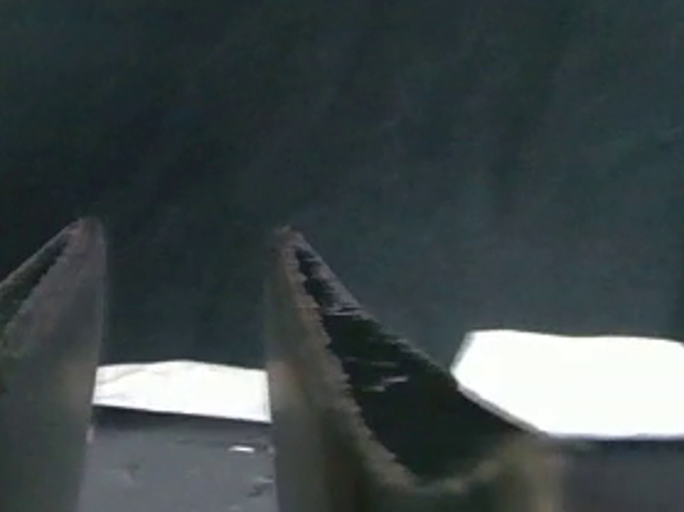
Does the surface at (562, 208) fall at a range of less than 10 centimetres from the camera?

No

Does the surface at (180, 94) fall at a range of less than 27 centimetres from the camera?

Yes

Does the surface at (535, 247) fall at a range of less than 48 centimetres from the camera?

Yes

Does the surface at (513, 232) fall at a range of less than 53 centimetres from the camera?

Yes

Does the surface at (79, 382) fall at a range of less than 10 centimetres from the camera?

No

